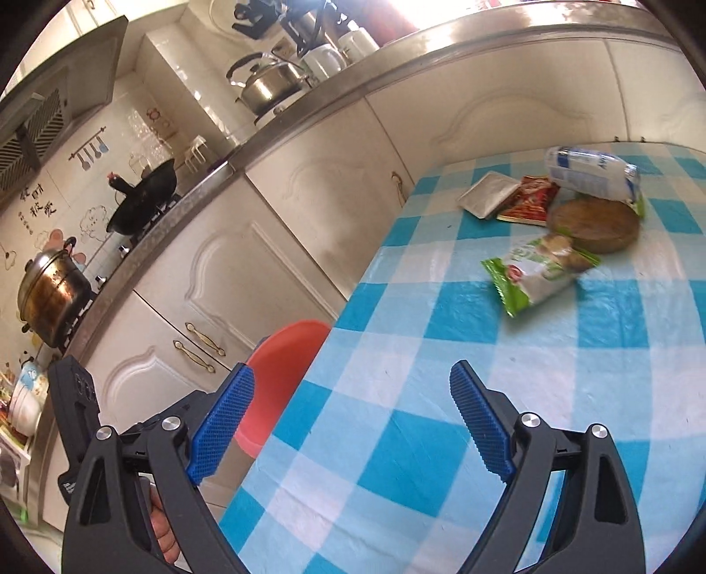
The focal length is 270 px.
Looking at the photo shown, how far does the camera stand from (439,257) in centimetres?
24.7

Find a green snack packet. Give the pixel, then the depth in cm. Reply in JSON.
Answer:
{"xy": [536, 272], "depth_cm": 15.1}

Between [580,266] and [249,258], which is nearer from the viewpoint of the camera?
[580,266]

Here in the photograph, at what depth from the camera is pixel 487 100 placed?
28.1 cm

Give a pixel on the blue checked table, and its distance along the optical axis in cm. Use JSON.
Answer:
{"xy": [552, 375], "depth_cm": 12.2}

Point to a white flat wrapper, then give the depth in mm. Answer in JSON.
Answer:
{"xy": [488, 194], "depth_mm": 251}

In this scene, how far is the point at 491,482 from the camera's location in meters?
0.101

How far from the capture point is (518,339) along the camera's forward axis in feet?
0.494

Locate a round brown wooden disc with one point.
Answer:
(594,225)

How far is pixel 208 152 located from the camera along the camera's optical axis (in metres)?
0.839

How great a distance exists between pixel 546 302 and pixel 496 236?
9.2cm

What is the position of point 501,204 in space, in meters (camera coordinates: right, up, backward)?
(0.146, 0.088, -0.232)

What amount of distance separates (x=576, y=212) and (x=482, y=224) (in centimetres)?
10.1

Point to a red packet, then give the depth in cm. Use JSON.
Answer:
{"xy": [530, 199], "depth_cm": 20.6}

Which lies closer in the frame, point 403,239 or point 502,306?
point 502,306

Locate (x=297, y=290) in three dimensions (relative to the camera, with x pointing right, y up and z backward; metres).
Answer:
(-0.171, 0.006, -0.795)

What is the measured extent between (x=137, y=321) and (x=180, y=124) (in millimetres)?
913

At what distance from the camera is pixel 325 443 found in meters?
0.170

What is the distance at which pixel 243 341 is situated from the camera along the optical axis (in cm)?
66.3

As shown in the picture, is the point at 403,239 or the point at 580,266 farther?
the point at 403,239

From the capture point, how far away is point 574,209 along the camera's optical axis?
165 millimetres

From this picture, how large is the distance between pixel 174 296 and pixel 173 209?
20.0cm
